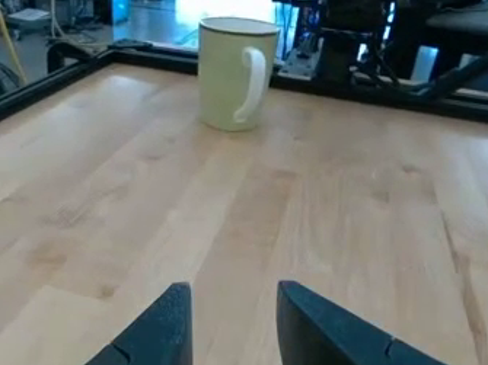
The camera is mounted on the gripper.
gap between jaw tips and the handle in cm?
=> ~43.8 cm
